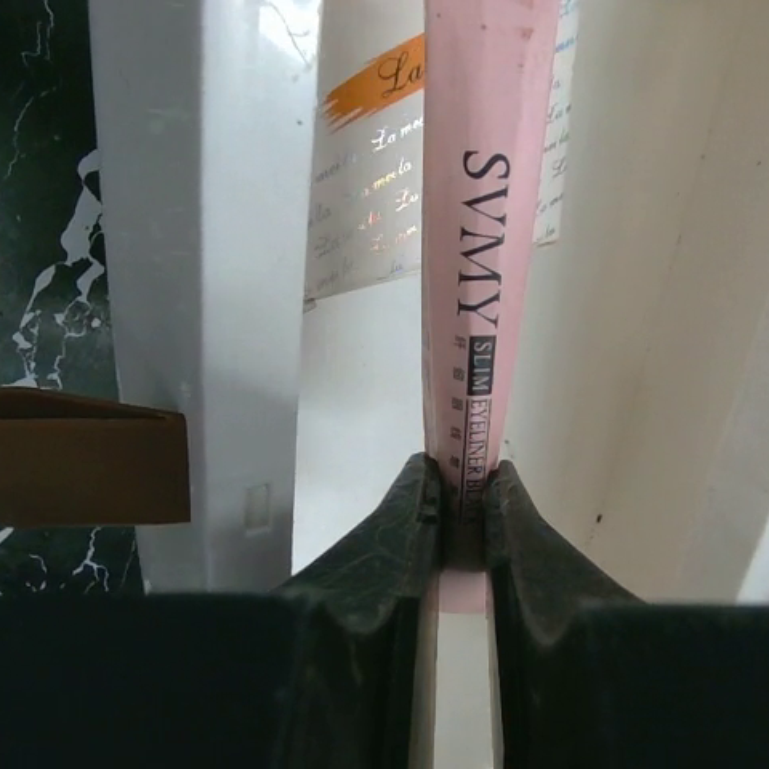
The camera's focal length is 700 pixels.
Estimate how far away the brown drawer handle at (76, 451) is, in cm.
11.1
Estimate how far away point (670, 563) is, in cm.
20.1
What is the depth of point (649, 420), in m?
0.21
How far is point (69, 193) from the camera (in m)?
0.27
